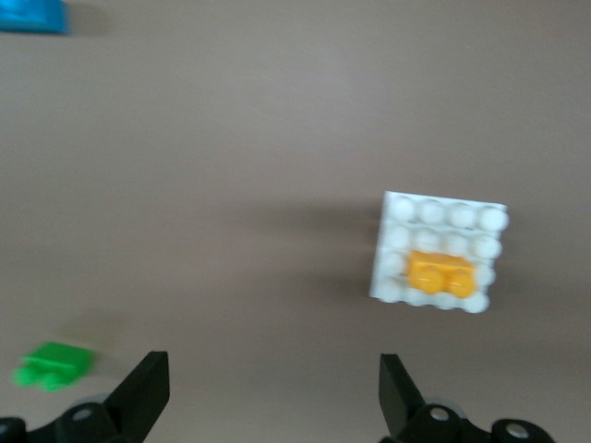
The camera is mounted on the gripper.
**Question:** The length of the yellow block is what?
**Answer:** 0.064 m.

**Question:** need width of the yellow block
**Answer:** 0.040 m wide.

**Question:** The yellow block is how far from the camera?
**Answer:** It's about 0.366 m away.

